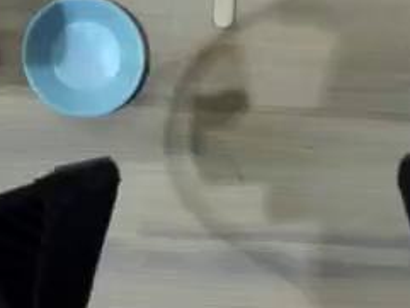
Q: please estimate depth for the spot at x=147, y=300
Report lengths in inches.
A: Around 17.4 inches.
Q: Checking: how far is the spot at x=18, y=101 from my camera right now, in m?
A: Approximately 0.425 meters.
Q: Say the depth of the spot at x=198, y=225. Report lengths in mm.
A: Estimated at 431 millimeters.
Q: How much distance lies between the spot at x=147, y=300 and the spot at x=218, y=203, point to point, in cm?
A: Around 8.6 centimeters, point to point.
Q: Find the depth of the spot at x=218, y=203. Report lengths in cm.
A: The camera is 42.8 centimeters from the spot at x=218, y=203.
